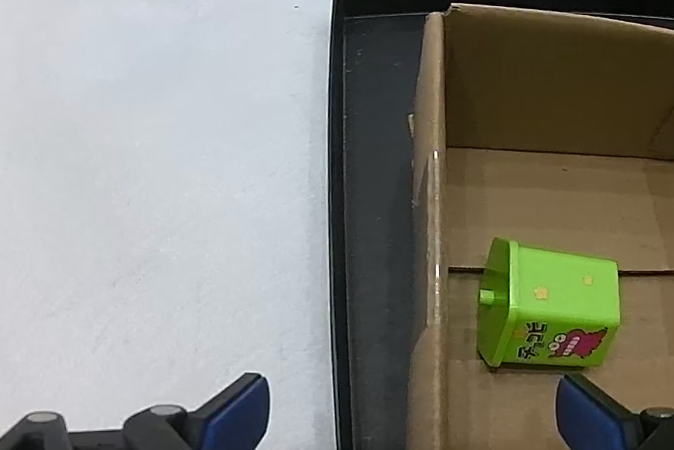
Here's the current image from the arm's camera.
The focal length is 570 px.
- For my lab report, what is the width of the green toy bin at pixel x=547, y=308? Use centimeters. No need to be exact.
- Probably around 6 centimeters.
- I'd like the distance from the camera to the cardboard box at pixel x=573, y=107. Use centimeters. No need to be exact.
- The depth is 25 centimeters.
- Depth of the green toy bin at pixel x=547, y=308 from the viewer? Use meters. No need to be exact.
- I'd say 0.20 meters.
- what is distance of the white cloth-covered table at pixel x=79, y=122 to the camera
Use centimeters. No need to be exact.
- 31 centimeters or so.
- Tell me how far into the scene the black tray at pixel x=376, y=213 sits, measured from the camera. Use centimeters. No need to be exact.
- Approximately 28 centimeters.
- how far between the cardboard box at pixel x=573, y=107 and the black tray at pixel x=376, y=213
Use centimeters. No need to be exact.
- roughly 11 centimeters
